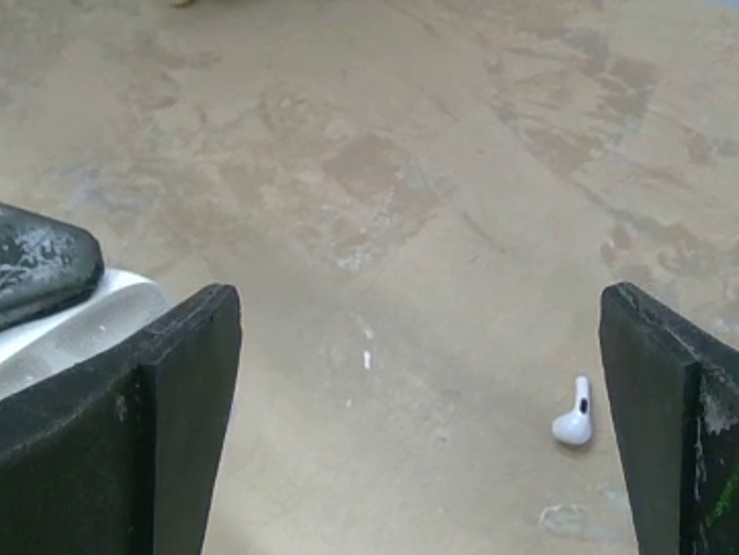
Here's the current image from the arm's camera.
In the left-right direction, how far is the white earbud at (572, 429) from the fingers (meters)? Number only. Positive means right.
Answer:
+0.065
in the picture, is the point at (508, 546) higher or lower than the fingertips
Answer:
lower
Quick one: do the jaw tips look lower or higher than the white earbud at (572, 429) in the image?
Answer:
higher
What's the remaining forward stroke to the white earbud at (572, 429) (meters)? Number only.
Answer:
0.064
